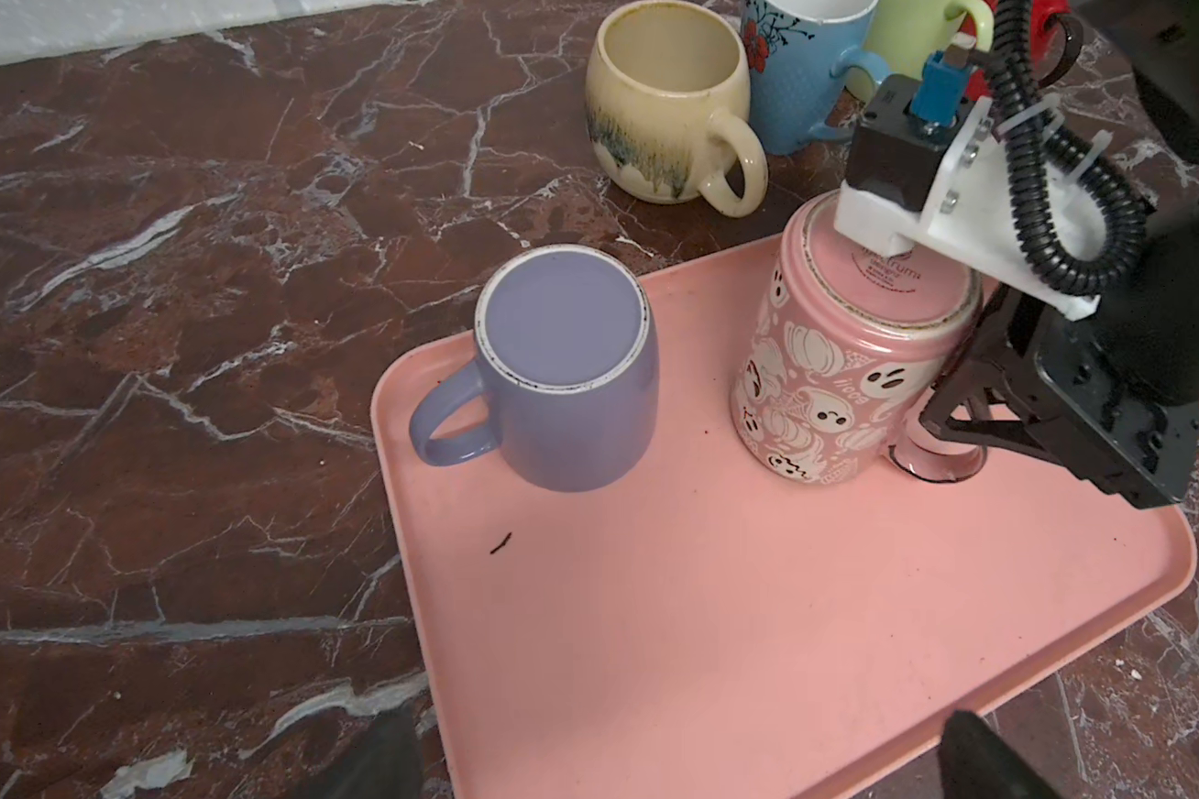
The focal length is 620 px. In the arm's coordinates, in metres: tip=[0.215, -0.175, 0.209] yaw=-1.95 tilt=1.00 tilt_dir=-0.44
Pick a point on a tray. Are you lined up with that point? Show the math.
Tray: at (716, 613)
Where the gripper would land if it went straight down: (634, 778)
Gap right in the picture ≈ 0.038 m
Gap up in the picture ≈ 0.065 m
Picture right, in the arm's axes = (cos(yaw), sin(yaw)) = (cos(-1.95), sin(-1.95)) = (-0.370, -0.929)
Picture up, in the arm's axes = (-sin(yaw), cos(yaw)) = (0.929, -0.370)
Move = gap right · picture right + gap up · picture up = 0.038 · (-0.370, -0.929) + 0.065 · (0.929, -0.370) = (0.046, -0.059) m
Target = tip + move = (0.215, -0.175) + (0.046, -0.059) = (0.261, -0.234) m
Length of the move = √(0.046² + (-0.059)²) = 0.075 m
Lined up (within 0.02 m)? 0.075 ≥ 0.02, so no
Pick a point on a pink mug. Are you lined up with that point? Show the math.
Pink mug: at (819, 384)
Where the gripper would land if it went straight down: (634, 778)
Gap right in the picture ≈ 0.073 m
Gap up in the picture ≈ 0.138 m
Picture right, in the arm's axes = (cos(yaw), sin(yaw)) = (cos(-1.95), sin(-1.95)) = (-0.370, -0.929)
Picture up, in the arm's axes = (-sin(yaw), cos(yaw)) = (0.929, -0.370)
Move = gap right · picture right + gap up · picture up = 0.073 · (-0.370, -0.929) + 0.138 · (0.929, -0.370) = (0.101, -0.119) m
Target = tip + move = (0.215, -0.175) + (0.101, -0.119) = (0.316, -0.294) m
Length of the move = √(0.101² + (-0.119)²) = 0.156 m
Lined up (within 0.02 m)? 0.156 ≥ 0.02, so no
